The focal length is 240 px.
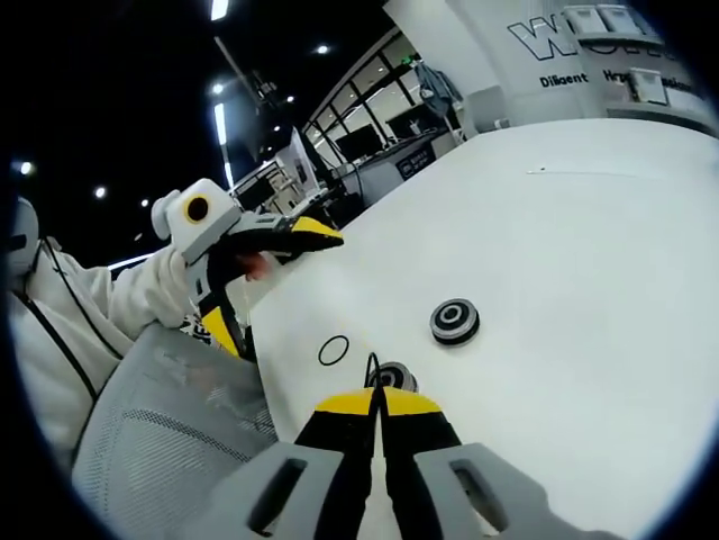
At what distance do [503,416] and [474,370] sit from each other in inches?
1.84

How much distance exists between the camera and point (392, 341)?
0.765 feet

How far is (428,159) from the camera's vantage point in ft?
7.035

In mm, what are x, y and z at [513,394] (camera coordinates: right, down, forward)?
(97, 80, 126)

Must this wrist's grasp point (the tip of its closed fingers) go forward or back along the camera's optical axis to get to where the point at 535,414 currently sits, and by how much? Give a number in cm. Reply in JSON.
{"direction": "back", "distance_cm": 2.0}

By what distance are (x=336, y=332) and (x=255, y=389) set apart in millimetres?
157

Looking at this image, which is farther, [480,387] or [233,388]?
[233,388]

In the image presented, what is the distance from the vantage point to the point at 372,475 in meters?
0.128

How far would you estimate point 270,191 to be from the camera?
3.478 metres

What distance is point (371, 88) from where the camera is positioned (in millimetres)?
3219

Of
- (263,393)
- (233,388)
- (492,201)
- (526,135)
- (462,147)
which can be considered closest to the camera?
(233,388)

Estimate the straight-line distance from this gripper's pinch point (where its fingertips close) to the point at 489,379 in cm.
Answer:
8.6

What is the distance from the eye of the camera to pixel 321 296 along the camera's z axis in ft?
1.314

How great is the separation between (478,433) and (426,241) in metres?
0.286

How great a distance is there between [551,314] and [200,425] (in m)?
0.358

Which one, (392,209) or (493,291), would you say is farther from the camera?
(392,209)

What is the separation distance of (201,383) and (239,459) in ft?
0.369

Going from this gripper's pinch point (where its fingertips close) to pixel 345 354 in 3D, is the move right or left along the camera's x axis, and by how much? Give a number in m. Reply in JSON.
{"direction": "left", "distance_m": 0.032}

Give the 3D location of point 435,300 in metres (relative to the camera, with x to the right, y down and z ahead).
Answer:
(0.069, 0.026, 0.246)

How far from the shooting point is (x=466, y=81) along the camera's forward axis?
1626mm

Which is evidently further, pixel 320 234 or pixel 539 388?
pixel 320 234

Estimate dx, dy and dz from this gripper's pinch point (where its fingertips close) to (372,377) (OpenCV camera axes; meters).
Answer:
(-0.002, 0.031, 0.080)

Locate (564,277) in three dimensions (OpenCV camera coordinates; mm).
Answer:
(178, 1, 166)

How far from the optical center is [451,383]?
0.163 m

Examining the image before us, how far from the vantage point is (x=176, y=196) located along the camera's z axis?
178 millimetres

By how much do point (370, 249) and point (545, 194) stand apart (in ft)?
1.074

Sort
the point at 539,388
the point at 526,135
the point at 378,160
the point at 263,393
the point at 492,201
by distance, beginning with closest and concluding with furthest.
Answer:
the point at 539,388
the point at 263,393
the point at 492,201
the point at 526,135
the point at 378,160
